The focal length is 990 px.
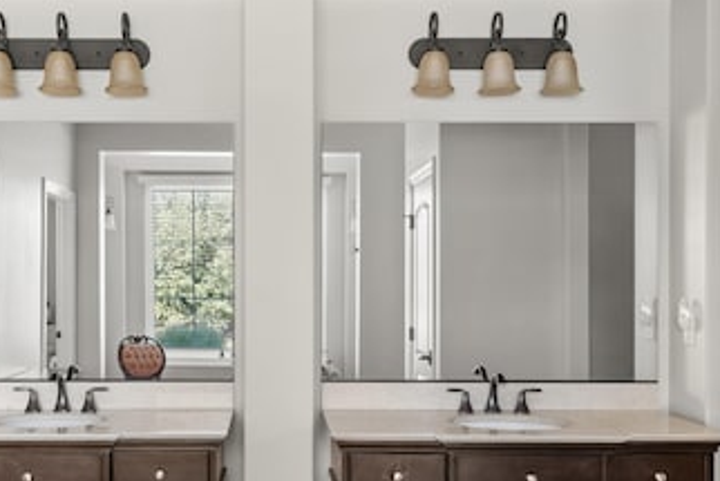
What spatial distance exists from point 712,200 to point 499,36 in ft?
3.02

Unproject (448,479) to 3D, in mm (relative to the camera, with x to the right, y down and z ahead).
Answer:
(264, 724, 3015)

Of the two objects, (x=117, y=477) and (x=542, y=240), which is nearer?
(x=117, y=477)

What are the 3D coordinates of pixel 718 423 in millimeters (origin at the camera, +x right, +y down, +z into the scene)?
(1188, 611, 3380)

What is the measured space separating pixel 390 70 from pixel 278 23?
1.64ft

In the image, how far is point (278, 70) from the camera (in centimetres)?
334

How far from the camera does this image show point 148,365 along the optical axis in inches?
141

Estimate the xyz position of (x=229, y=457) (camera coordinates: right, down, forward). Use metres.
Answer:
(-0.47, 0.78, 3.51)

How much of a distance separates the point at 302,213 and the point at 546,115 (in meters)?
1.00

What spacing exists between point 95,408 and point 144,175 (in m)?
0.86

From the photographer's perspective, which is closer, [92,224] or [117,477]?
[117,477]

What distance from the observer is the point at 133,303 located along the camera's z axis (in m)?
3.61

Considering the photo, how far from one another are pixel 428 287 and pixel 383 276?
0.55 ft

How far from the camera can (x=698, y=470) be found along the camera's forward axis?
307 centimetres

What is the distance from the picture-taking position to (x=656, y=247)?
3.67 m

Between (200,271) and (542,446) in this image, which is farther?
(200,271)

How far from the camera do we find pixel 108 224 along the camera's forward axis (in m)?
3.63

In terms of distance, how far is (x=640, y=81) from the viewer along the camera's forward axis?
12.1ft

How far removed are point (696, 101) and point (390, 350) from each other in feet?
4.47

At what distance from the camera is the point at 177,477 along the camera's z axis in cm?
299

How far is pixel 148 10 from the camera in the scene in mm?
3585
